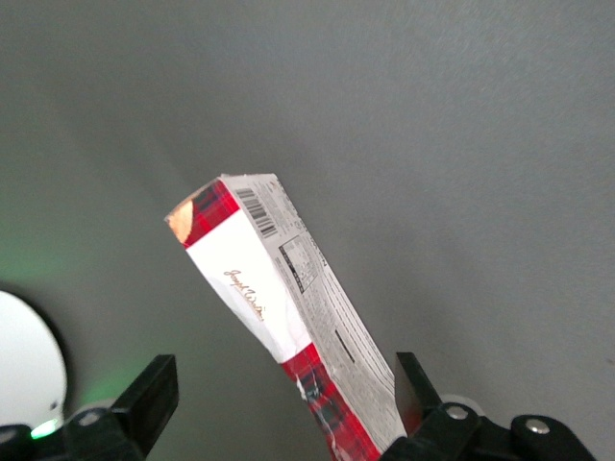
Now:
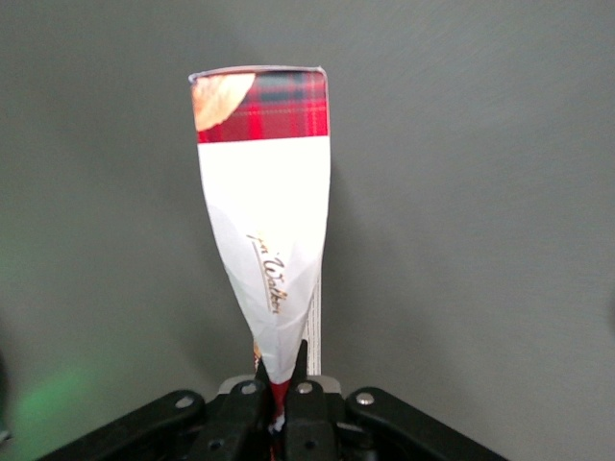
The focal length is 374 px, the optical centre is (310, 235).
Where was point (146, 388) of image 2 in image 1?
[210, 392]
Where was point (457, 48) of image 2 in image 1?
[559, 59]
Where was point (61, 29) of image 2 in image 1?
[141, 40]
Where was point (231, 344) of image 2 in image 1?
hidden
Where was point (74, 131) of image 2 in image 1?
[149, 139]
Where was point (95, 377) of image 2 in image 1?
hidden
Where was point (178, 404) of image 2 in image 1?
on the gripper
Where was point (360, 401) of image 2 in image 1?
on the gripper
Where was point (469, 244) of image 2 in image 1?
[559, 264]
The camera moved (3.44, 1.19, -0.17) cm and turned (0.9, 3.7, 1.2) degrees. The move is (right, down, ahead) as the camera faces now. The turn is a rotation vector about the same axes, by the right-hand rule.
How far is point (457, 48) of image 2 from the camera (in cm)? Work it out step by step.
In image 1: (559, 59)
Lens distortion: small
With the camera's turn undone = (559, 59) rotated by (-0.9, -3.7, -1.2) degrees = (520, 68)
Disparity in x = 520 - 457 = 63 px
Pixels from centre = 520 - 310 = 210 px
Depth = (focal length * move right - pixels from centre * move ahead) / disparity = (374 * 3.44 - 210 * (-0.17)) / 63 = (1286.56 - (-35.7)) / 63 = 1322.26 / 63 = 21.0 cm
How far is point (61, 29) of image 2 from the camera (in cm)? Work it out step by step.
In image 1: (141, 40)
Lens distortion: small
With the camera's turn undone = (141, 40) rotated by (-0.9, -3.7, -1.2) degrees = (108, 45)
Disparity in x = 108 - 61 = 47 px
Pixels from centre = 108 - 310 = -202 px
Depth = (focal length * move right - pixels from centre * move ahead) / disparity = (374 * 3.44 - (-202) * (-0.17)) / 47 = (1286.56 - 34.34) / 47 = 1252.22 / 47 = 26.6 cm
